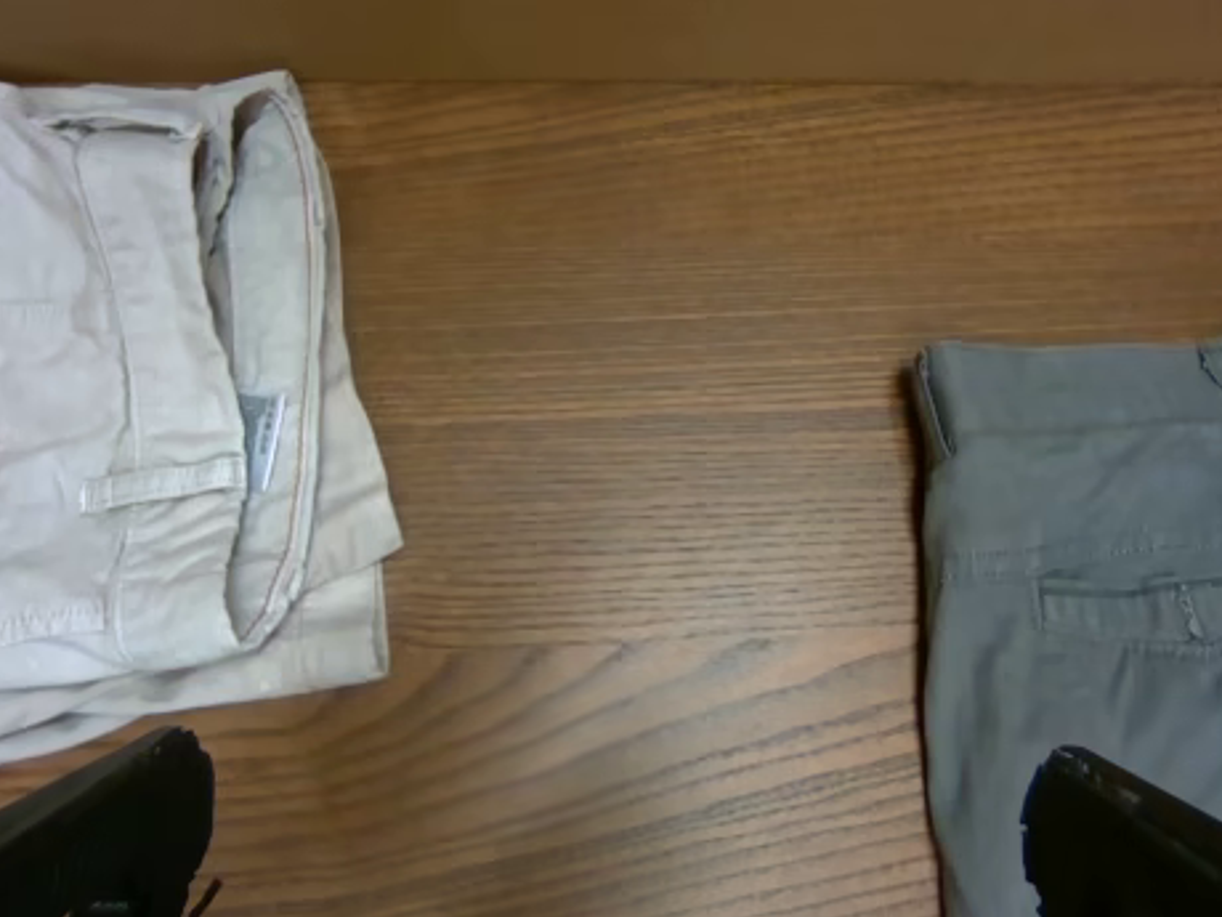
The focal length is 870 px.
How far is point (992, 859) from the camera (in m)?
0.310
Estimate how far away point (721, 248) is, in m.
0.379
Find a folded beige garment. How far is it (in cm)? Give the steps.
Position in the image: (41, 392)
Edge pixels: (86, 86), (86, 740)
Size in pixels = 740 - 86 = 654 px
True size ≈ 24.6 cm
Depth = focal length · true size / size in pixels = 870 · 24.6 / 654 = 32.7 cm
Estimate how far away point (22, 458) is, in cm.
30.1
